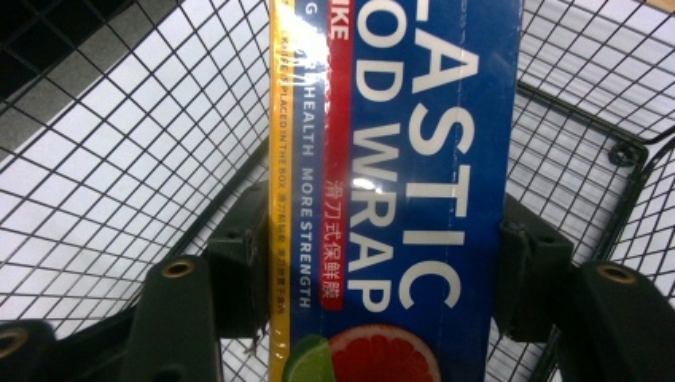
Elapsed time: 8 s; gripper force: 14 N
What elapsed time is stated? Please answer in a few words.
8 s
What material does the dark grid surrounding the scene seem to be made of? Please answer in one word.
Metal
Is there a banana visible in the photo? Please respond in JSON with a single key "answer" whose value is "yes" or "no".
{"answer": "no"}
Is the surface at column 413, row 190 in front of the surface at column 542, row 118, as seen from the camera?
Yes
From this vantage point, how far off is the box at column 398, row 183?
Approximately 6.9 cm.
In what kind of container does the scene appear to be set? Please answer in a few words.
A wire mesh basket
